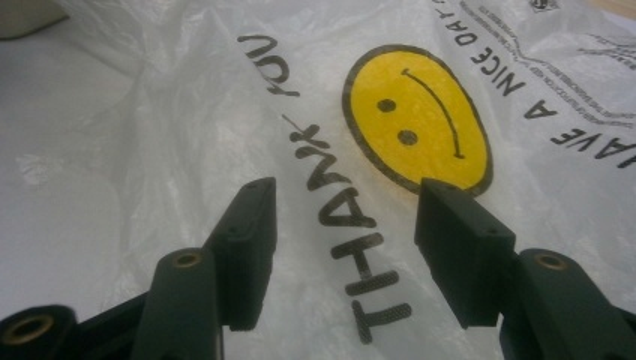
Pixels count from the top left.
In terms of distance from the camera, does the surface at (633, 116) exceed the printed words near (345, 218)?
Yes.

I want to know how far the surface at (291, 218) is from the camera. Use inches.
Around 7.4 inches.

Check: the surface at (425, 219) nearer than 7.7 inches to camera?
Yes.

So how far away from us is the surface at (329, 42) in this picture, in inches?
Around 10.6 inches.

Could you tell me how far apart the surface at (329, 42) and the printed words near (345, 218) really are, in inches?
Around 6.2 inches.

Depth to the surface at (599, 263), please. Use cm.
Around 17.9 centimeters.

